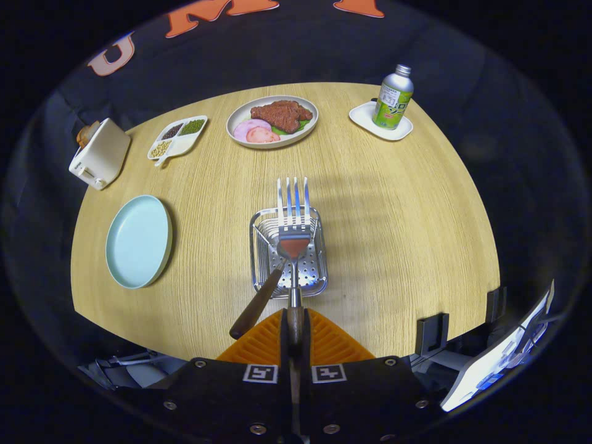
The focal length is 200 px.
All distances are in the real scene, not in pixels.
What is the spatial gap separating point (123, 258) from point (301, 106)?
21.61 inches

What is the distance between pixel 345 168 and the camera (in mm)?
354

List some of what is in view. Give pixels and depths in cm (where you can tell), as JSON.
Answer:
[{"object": "fork", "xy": [295, 215]}, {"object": "light-blue plate", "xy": [137, 240], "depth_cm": 32.6}, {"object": "wire cutlery holder", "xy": [260, 238]}, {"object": "wooden-handled spoon", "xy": [260, 298]}, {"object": "green bottle", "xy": [393, 98], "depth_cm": 29.2}, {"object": "cream toaster", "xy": [100, 155]}]

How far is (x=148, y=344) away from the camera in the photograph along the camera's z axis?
0.256 metres

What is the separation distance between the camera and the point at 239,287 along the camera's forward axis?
29.2cm

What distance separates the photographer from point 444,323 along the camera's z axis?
0.215m

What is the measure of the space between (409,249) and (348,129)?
31.0 centimetres

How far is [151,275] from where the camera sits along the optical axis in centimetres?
29.4

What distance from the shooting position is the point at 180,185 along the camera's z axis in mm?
376

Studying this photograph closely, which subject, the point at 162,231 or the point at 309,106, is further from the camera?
the point at 309,106

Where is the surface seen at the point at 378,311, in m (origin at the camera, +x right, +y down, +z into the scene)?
(0.128, 0.156, 0.263)

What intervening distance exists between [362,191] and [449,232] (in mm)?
189

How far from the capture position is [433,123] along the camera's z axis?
41.1 cm

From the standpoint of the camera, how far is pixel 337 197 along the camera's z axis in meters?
0.334

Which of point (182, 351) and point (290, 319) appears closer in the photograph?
point (290, 319)

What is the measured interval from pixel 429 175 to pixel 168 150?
1.985 feet

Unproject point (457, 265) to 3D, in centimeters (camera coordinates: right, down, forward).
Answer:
(29.1, 8.6, 27.0)

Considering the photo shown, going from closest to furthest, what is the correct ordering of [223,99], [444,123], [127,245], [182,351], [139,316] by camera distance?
[182,351]
[139,316]
[127,245]
[223,99]
[444,123]
